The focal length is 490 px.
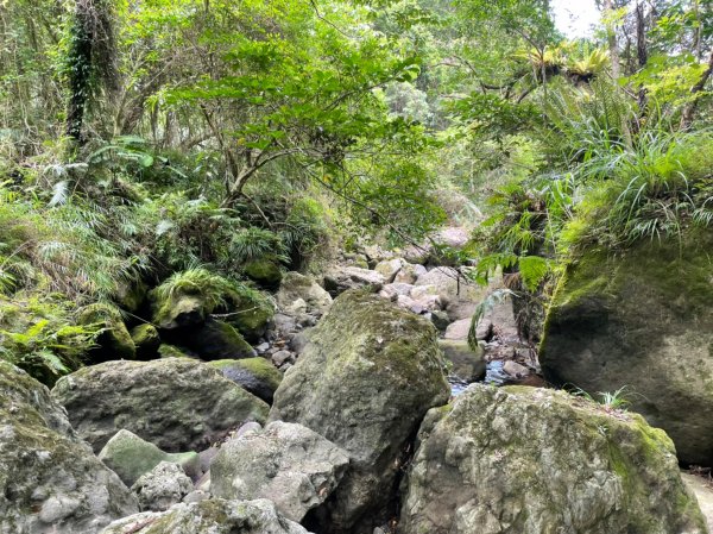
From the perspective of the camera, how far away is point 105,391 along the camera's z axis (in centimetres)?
366

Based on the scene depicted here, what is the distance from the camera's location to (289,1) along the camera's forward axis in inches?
273

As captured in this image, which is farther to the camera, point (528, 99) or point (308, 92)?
point (528, 99)

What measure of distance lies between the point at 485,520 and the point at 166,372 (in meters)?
2.66

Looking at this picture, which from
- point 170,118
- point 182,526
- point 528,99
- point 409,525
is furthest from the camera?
point 170,118

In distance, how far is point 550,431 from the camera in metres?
2.39

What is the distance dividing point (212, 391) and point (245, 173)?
4.29m

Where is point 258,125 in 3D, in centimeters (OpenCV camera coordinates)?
(-95, -137, 474)

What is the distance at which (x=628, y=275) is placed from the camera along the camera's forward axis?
3932mm

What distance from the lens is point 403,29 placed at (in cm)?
580

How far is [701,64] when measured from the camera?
5.07 metres

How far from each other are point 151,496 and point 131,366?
4.87 ft

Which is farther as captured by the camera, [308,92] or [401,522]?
[308,92]

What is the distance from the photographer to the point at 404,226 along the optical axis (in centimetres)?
594

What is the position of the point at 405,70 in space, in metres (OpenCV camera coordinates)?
(0.46, -1.82, 4.55)

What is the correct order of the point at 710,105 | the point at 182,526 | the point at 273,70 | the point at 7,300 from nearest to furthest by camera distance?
the point at 182,526
the point at 7,300
the point at 273,70
the point at 710,105

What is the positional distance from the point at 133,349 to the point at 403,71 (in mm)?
3913

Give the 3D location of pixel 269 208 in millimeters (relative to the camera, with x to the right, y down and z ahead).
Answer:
(-1716, -1144, 9625)

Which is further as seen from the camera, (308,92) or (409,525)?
(308,92)

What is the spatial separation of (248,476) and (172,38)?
719 centimetres

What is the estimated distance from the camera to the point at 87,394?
3600 mm

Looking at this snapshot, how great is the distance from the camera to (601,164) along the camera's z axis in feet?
14.7

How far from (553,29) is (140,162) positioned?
23.0 feet
